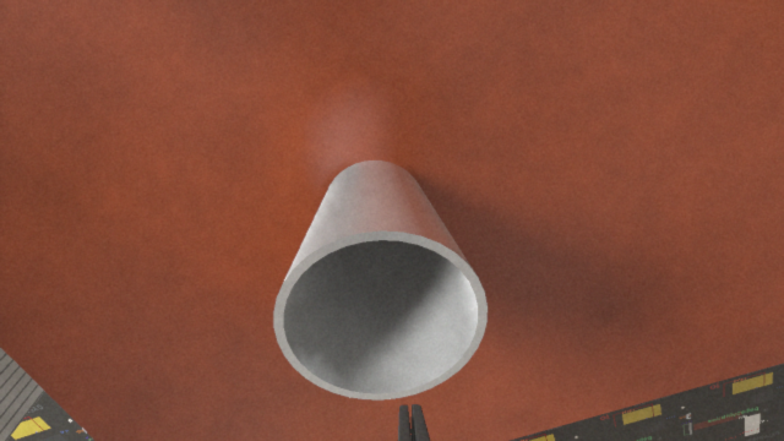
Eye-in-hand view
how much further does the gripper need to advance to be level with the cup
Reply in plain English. 0.074 m from the fingertips.
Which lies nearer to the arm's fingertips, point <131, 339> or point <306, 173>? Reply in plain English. Closest is point <306, 173>.
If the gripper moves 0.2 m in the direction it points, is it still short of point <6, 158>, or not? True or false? False.
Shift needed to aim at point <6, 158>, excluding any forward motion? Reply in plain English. That's 0.167 m left and 0.046 m up.
